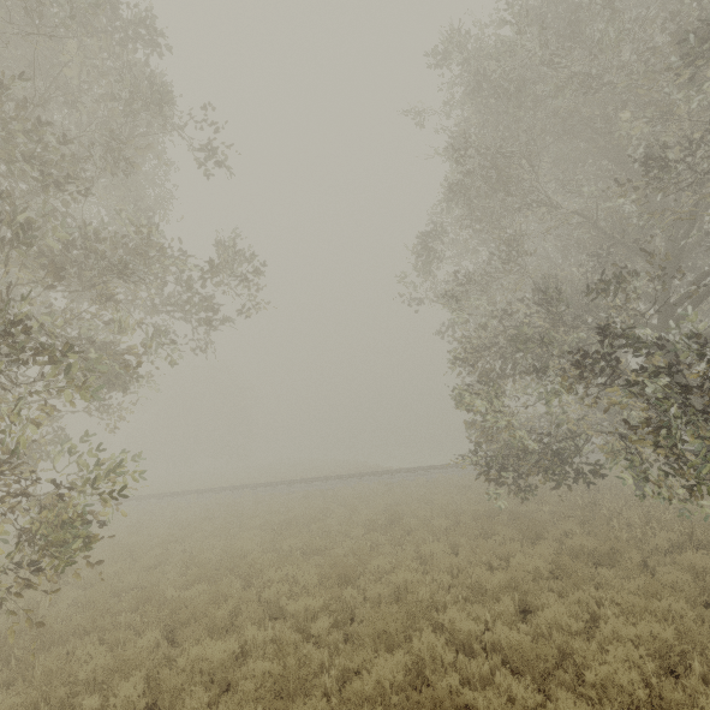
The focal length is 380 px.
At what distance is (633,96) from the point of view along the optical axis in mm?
9609

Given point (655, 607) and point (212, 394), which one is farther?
point (212, 394)

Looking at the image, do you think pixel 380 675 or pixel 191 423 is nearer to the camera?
pixel 380 675

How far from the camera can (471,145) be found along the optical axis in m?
10.8

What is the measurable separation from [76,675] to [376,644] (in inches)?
203

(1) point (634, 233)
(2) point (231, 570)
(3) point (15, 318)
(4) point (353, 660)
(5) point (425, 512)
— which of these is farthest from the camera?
(5) point (425, 512)

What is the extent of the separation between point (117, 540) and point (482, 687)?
52.9 feet

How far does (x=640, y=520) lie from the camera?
10.9 meters

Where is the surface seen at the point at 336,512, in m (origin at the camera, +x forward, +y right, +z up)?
(16.57, -0.81, -6.76)

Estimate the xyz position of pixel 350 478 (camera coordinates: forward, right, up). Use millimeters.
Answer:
(27551, -409, -8839)

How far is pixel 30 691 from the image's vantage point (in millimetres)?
5644

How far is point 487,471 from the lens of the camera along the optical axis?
1195 centimetres

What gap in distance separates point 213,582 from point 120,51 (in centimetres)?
1291

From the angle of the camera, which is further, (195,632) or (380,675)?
(195,632)

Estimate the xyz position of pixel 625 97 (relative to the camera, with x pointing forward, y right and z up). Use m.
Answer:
(10.15, 7.00, 6.68)

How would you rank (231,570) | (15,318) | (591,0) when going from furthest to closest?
(231,570) → (591,0) → (15,318)

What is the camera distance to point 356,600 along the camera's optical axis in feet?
27.4

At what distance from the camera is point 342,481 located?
26.6 m

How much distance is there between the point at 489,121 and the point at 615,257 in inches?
260

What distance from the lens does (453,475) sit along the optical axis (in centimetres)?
2584
